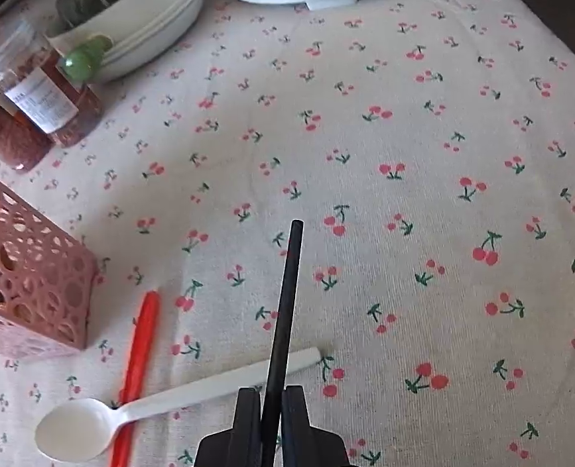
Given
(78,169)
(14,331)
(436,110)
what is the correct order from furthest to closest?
(78,169) → (436,110) → (14,331)

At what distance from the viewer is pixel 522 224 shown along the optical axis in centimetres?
17.1

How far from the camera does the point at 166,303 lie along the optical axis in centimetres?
21.0

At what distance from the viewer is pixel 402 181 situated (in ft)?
0.670

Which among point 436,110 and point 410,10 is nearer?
point 436,110

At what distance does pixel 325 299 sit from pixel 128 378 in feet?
0.355

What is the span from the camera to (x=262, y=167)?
0.238 metres

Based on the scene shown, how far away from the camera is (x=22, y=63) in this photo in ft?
0.820

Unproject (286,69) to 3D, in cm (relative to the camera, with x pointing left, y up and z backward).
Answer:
(0.0, 12.0, -28.0)

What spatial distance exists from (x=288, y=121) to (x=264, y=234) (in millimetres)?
82

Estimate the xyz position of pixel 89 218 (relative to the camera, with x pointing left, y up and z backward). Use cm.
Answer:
(13.9, 1.4, -26.7)

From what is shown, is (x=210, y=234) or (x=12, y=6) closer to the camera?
(x=210, y=234)

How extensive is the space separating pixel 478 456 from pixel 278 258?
0.427 feet

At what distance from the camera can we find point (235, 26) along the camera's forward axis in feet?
1.104

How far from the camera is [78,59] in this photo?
272 mm

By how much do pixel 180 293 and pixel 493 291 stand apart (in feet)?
0.510

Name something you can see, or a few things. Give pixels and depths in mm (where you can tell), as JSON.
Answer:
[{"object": "white spoon", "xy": [149, 408], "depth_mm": 176}, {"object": "black chopstick", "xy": [285, 307]}]

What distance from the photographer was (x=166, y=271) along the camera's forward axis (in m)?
0.222
